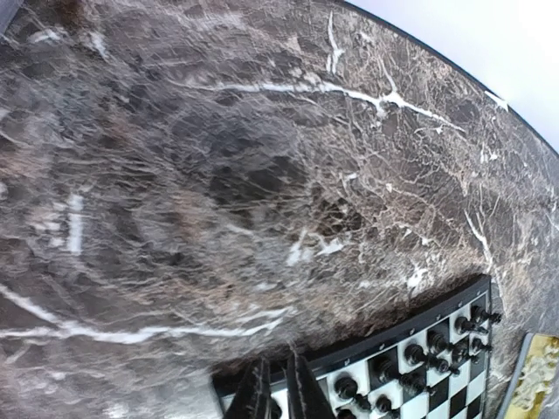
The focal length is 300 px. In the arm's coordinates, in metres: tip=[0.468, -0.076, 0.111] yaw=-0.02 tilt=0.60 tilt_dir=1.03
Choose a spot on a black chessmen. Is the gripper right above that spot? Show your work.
Black chessmen: pixel (463, 325)
Where the gripper would land: (228, 308)
Offset right in the image ≈ 0.211 m
Offset up in the image ≈ -0.044 m
Image right, in the arm's axes = (cos(yaw), sin(yaw)) = (cos(-0.02), sin(-0.02)) = (1.000, -0.020)
Image up, in the arm's axes = (-sin(yaw), cos(yaw)) = (0.020, 1.000)
Move = offset right · image right + offset up · image up = 0.211 · (1.000, -0.020) + (-0.044) · (0.020, 1.000) = (0.210, -0.048) m
New position = tip + move = (0.468, -0.076) + (0.210, -0.048) = (0.678, -0.124) m
Length of the move = √(0.210² + (-0.048)²) = 0.215 m
Lined up (within 0.02 m)? 0.215 ≥ 0.02, so no
